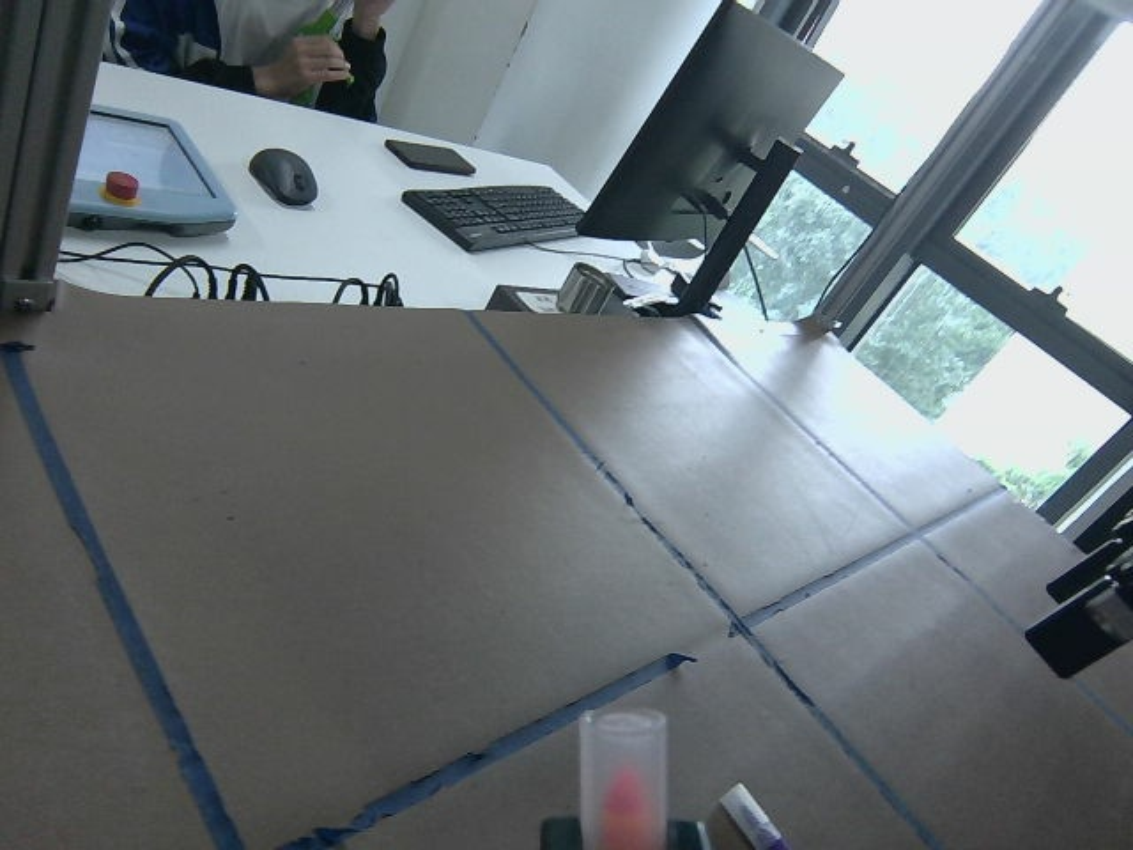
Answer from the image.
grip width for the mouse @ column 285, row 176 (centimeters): 9.2
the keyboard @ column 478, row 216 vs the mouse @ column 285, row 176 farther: keyboard
